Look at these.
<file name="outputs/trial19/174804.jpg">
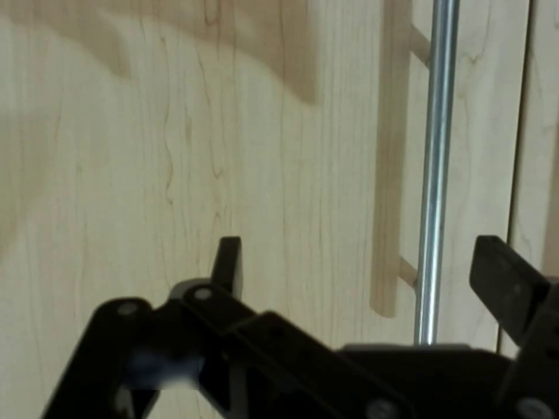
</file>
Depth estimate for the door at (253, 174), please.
263 millimetres

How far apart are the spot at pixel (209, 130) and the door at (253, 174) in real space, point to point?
39 millimetres

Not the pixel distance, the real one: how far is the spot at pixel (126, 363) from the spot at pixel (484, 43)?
230 millimetres

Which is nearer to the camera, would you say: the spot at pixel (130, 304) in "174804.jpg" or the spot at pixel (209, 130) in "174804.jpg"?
The spot at pixel (130, 304) in "174804.jpg"

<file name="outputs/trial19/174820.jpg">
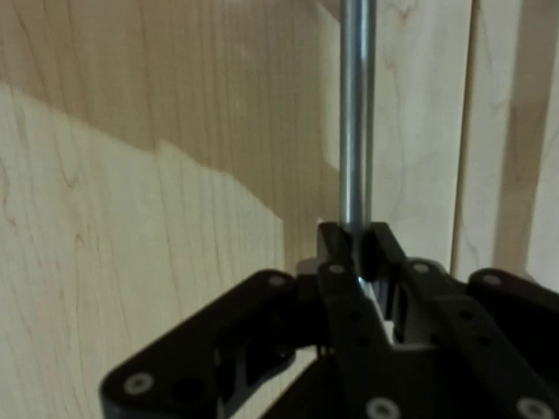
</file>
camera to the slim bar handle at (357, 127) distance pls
151 millimetres

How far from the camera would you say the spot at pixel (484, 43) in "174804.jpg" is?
227 millimetres

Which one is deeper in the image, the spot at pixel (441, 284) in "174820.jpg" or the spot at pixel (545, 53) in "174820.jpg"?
The spot at pixel (545, 53) in "174820.jpg"

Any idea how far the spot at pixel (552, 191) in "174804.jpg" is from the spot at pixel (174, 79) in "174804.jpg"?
226 millimetres

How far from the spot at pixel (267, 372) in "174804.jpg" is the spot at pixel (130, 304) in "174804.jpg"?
42 millimetres

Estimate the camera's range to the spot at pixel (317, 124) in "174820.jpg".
181 millimetres

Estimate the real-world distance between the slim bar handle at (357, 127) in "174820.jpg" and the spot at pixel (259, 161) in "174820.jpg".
52 millimetres

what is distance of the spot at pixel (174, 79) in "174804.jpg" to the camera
264 millimetres

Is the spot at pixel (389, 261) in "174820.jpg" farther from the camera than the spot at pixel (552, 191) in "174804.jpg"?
No

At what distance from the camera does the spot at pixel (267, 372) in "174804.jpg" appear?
86 millimetres

